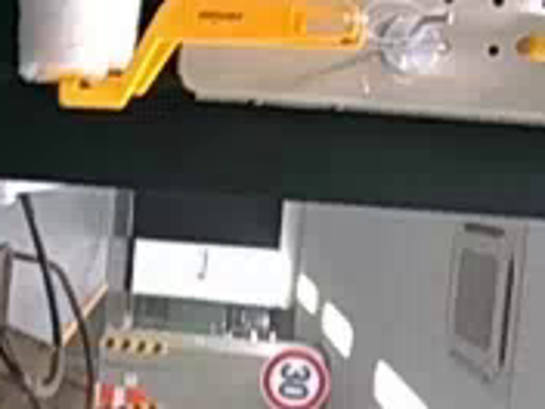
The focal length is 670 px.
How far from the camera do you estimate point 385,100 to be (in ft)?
1.39

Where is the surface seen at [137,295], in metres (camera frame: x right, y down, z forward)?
(-1.237, 0.833, 6.018)

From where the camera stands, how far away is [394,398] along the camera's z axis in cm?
357.1

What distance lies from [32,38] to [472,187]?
30.4 cm

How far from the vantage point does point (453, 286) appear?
3172 mm

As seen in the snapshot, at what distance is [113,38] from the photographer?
1.023 ft

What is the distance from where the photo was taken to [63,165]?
44.4 centimetres

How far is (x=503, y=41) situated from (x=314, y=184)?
5.55 inches

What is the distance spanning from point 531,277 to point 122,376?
3301 mm

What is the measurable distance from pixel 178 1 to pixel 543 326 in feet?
7.91

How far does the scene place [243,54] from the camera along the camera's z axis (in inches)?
16.18

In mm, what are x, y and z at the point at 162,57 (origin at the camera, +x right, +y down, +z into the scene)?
(-56, -74, 331)

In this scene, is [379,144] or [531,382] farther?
[531,382]

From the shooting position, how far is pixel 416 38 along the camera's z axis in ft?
1.37

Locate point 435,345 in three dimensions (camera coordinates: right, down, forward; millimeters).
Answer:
(715, 641, 3233)

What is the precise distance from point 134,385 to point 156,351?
308 mm

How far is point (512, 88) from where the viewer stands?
16.95 inches

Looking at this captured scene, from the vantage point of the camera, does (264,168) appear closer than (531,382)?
Yes

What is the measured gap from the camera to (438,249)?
334.3 centimetres
